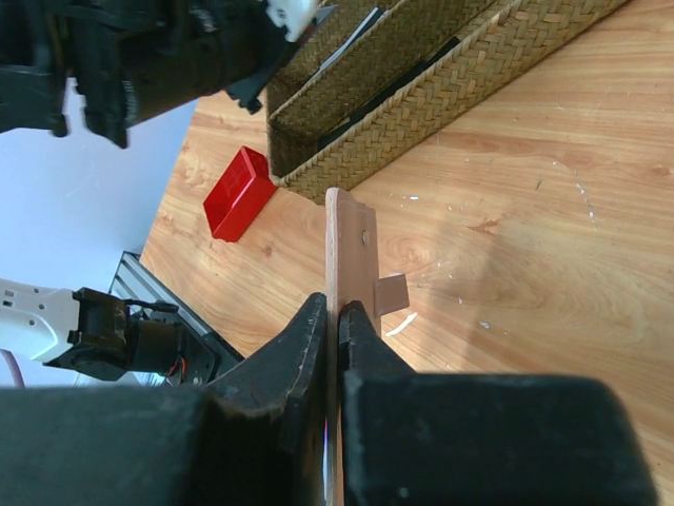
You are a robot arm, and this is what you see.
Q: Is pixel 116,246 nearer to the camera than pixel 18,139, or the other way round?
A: Pixel 18,139 is nearer.
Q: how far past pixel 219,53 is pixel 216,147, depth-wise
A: 0.392 m more distance.
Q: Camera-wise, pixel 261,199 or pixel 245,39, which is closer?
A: Pixel 245,39, it seems.
